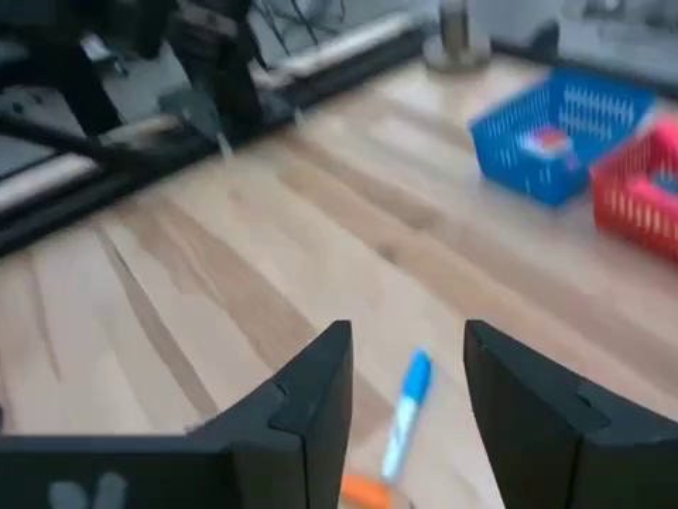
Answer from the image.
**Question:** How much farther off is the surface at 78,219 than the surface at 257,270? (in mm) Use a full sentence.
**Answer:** Along the depth axis, the surface at 78,219 lies beyond the surface at 257,270 by 104 mm.

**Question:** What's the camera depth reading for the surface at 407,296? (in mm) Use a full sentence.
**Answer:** Looking through the camera, the surface at 407,296 is about 370 mm away.

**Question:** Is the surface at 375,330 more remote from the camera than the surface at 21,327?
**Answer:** nope

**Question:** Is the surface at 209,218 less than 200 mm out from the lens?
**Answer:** nope

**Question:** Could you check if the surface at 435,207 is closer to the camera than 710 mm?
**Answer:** yep

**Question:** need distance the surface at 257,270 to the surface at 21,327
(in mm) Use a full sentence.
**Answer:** A straight line from the surface at 257,270 to the surface at 21,327 would be 215 mm long.

